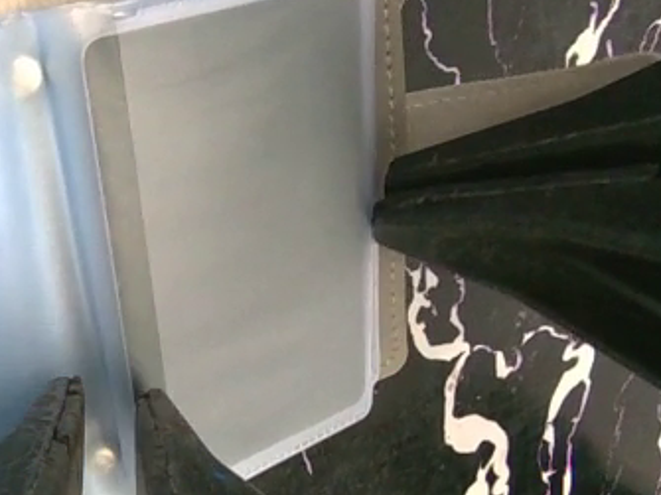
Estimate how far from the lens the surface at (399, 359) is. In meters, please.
The camera is 0.216 m from the surface at (399, 359).

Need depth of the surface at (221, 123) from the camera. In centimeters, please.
Close to 15.0 cm.

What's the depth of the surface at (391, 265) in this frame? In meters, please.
Maybe 0.198 m.

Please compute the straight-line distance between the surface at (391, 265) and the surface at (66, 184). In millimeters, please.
I get 85 mm.

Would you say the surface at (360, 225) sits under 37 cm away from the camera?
Yes

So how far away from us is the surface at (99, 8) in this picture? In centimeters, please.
It's roughly 12.9 cm from the lens.

